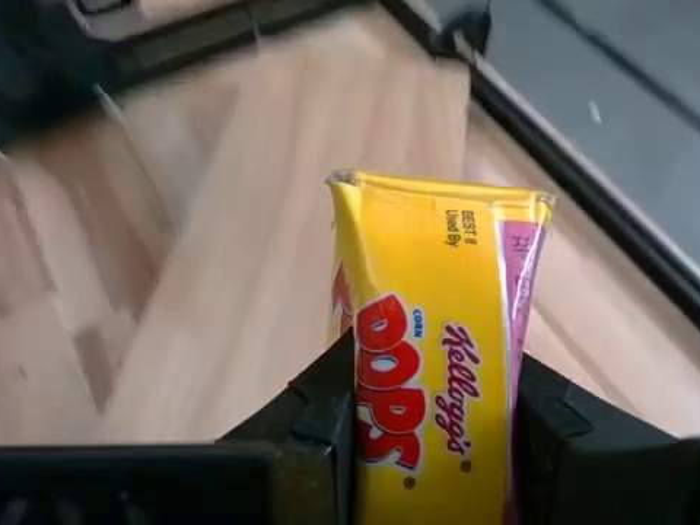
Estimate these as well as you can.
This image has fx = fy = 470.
### the depth at the spot at pixel (280, 304) (centimetres)?
31.5 centimetres

### Depth to the spot at pixel (6, 298), please. Answer in centimetres.
37.5 centimetres

### how far away is the spot at pixel (481, 465) from the camera in this shot
Answer in centimetres.
6.8 centimetres

### Which is farther away in this picture, the spot at pixel (238, 222) or the spot at pixel (391, 409)?
the spot at pixel (238, 222)

